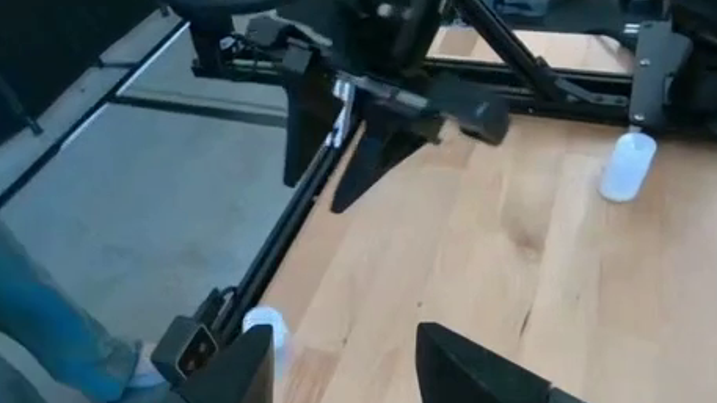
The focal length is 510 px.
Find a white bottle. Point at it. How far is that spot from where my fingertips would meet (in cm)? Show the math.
Where the fingertips would meet: pixel (354, 345), depth ≈ 10.9 cm
White bottle: pixel (626, 170), depth ≈ 47.2 cm
Ahead = object depth - fingertip depth = 47.2 - 10.9 = 36.3 cm
Right of the fingertips ≈ 29.2 cm
Down from the fingertips ≈ -10.2 cm
Distance = √(ahead² + right² + down²) = √(36.3² + 29.2² + (-10.2)²) = 47.7 cm
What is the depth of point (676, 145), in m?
0.531
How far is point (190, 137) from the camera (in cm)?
219.0
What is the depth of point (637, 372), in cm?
38.8
